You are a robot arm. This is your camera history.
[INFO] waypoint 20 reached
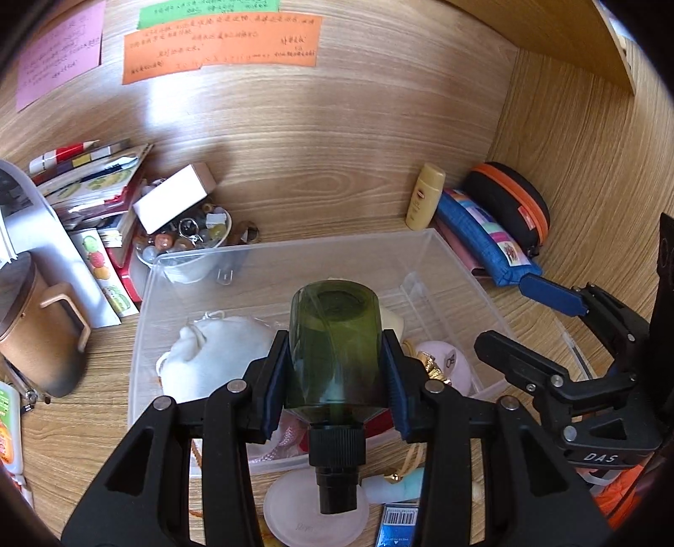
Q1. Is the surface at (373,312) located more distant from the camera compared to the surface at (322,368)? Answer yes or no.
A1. Yes.

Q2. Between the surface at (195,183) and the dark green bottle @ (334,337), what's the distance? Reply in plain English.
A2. Roughly 18.9 cm.

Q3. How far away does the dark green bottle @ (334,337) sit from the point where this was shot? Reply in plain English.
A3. I'd estimate 9.2 cm.

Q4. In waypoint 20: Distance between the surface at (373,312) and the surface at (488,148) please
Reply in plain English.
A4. Approximately 42.4 cm.

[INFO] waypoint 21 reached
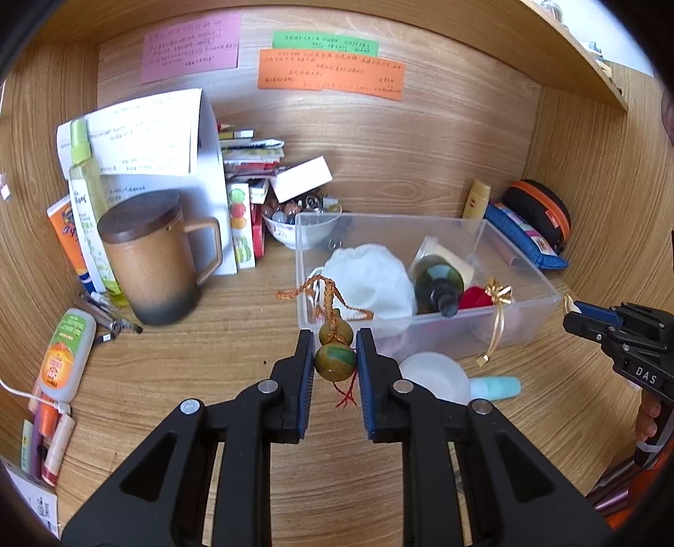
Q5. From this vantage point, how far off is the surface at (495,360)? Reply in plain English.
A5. The depth is 22.4 cm.

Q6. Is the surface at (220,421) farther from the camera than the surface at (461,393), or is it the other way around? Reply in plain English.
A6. Looks like the surface at (461,393).

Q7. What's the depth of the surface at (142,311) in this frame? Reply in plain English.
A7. That's 20.0 cm.

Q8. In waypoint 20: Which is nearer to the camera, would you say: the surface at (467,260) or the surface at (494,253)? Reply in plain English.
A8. Closer: the surface at (494,253)

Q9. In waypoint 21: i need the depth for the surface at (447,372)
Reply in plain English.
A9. Maybe 18.2 cm.

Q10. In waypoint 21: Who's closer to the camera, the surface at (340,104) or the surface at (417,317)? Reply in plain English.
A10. That's the surface at (417,317).

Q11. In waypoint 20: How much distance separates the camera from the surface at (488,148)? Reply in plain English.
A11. Somewhere near 35.9 cm.

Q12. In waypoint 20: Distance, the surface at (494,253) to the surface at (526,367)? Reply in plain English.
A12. Estimated: 22.1 cm.

